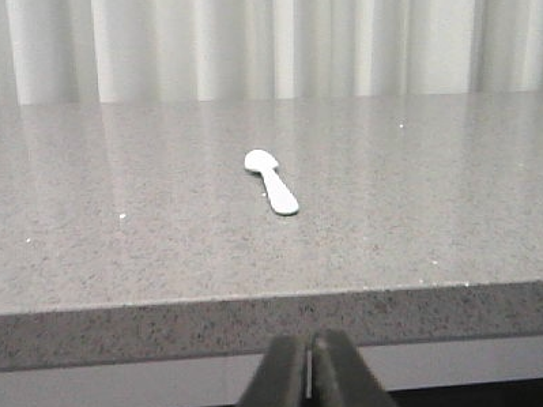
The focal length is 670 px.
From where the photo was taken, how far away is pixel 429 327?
1.424 feet

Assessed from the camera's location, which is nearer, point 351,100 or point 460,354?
point 460,354

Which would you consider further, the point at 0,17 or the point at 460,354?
the point at 0,17

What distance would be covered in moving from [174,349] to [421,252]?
0.18m

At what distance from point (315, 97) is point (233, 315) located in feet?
2.12

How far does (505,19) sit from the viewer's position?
103.6cm

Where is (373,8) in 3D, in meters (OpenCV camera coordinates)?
(0.151, -0.288, 0.992)

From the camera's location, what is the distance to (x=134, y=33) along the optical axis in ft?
3.32

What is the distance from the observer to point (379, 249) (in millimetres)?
481

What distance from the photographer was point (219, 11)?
99.2 centimetres

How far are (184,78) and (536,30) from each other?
0.54 m

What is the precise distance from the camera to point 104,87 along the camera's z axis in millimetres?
1003

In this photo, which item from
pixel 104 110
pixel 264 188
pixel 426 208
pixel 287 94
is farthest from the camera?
pixel 287 94

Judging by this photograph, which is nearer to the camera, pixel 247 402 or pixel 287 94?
pixel 247 402

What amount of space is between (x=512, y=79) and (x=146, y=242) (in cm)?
76.3

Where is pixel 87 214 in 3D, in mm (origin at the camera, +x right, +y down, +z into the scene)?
(-151, 9, 563)

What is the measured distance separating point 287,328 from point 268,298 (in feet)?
0.08

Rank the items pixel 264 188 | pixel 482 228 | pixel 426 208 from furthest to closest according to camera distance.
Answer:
pixel 264 188
pixel 426 208
pixel 482 228

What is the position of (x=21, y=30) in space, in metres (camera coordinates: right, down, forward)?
(-0.352, -0.244, 0.977)

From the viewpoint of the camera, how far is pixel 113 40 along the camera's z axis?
99.1 cm

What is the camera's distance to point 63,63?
1.03 m

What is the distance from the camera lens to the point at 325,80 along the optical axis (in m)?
1.06

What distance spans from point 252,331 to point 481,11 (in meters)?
0.78
